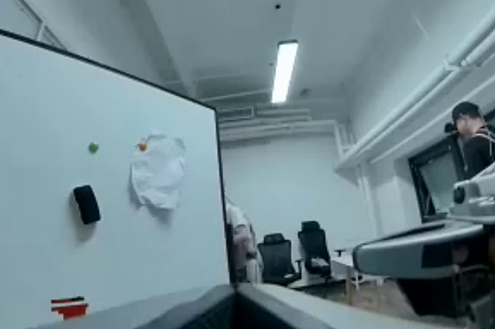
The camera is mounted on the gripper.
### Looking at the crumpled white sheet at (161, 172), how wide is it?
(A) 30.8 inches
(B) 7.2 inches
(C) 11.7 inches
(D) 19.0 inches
B

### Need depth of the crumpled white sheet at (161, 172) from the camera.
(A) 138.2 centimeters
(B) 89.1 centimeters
B

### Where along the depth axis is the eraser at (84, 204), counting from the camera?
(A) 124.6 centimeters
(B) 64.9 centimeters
B

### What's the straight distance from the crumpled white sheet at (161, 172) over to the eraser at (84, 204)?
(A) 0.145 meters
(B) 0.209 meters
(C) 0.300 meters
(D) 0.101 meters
C

